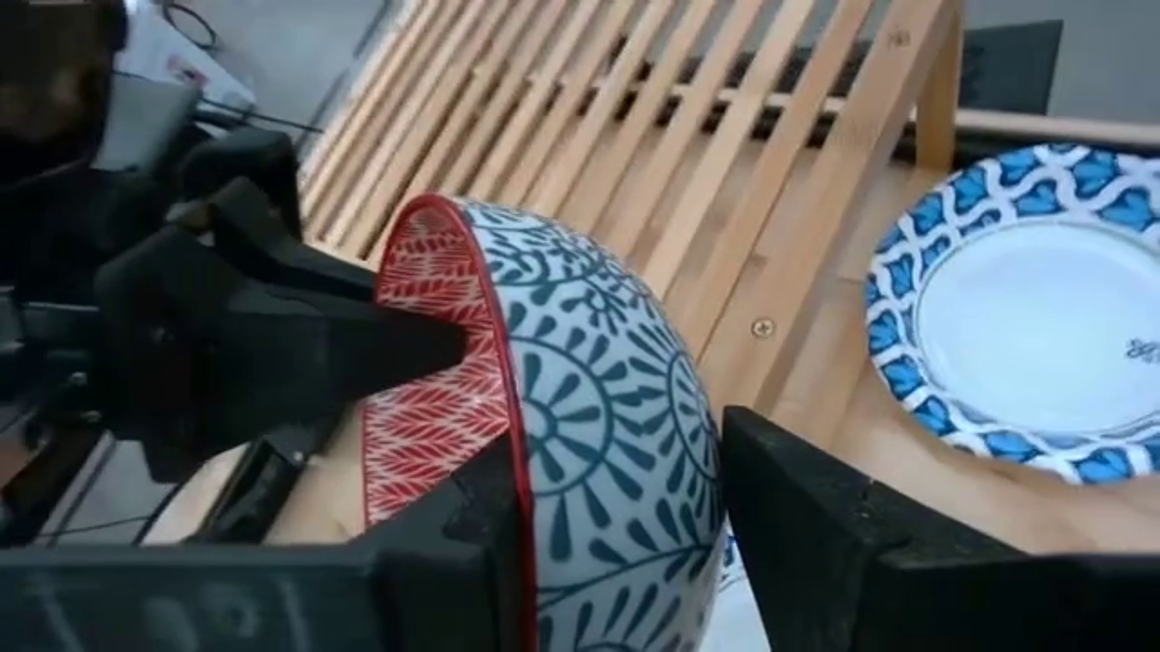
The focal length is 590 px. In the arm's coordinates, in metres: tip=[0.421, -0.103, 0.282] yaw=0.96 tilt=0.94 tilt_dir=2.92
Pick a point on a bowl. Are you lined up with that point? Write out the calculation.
Bowl: at (580, 426)
Going straight down, the gripper lands at: (645, 429)
Error right in the image ~ 0.003 m
Error up in the image ~ -0.008 m
Image right, in the arm's axes = (cos(yaw), sin(yaw)) = (cos(0.96), sin(0.96)) = (0.574, 0.819)
Image up, in the arm's axes = (-sin(yaw), cos(yaw)) = (-0.819, 0.574)
Move = error right * image right + error up * image up = 0.003 * (0.574, 0.819) + (-0.008) * (-0.819, 0.574) = (0.008, -0.002) m
New position = tip + move = (0.421, -0.103) + (0.008, -0.002) = (0.429, -0.105) m
Length of the move = sqrt(0.008**2 + (-0.002)**2) = 0.008 m
Lined up (within 0.02 m)? 0.008 < 0.02, so yes
